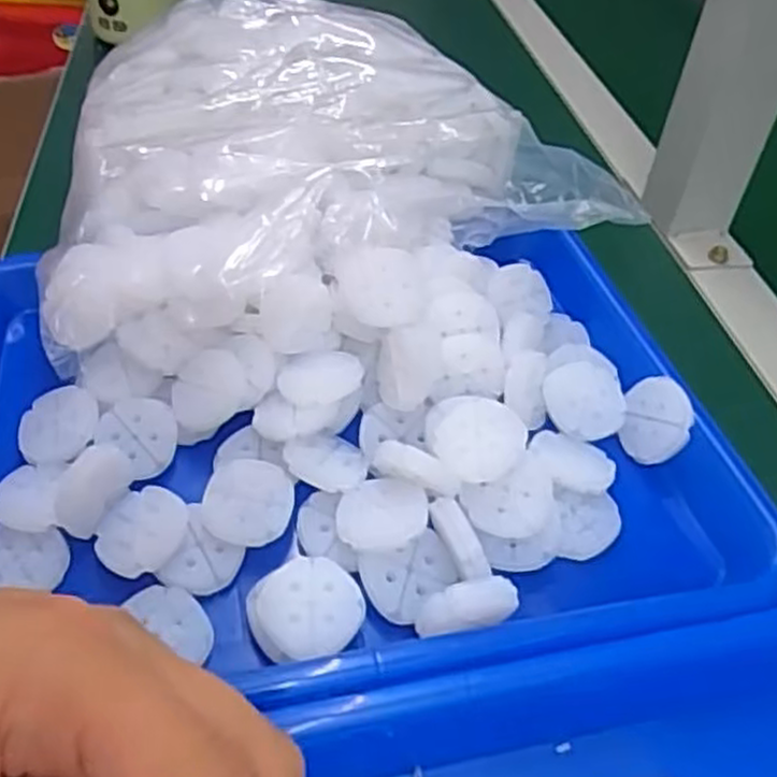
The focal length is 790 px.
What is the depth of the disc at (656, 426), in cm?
35.3
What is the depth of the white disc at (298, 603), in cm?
28.9
